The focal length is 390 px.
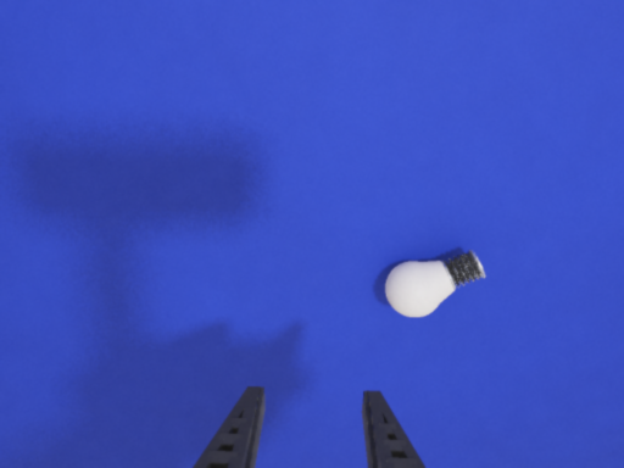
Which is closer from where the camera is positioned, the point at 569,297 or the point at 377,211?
the point at 377,211

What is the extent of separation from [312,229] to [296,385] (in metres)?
0.110

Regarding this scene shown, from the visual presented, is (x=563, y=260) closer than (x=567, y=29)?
No

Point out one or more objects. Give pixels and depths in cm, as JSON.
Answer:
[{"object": "bulb", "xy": [429, 283], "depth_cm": 16.5}]

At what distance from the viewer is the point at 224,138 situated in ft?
0.475

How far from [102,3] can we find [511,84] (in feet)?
0.448

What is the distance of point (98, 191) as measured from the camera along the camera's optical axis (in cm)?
15.4

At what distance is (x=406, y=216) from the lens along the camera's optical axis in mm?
168

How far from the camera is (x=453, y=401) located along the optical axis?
9.80 inches

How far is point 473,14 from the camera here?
0.126 m

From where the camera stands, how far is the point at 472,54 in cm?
13.3

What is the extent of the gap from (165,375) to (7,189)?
0.404 feet

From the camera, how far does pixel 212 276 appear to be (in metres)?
0.181

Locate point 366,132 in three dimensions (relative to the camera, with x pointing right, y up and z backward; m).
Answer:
(0.020, 0.038, -0.146)

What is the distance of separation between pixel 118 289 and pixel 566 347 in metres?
0.242

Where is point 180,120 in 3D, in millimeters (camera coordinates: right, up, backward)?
(-47, 41, -140)

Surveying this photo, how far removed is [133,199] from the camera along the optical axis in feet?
0.515

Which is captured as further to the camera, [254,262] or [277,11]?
[254,262]
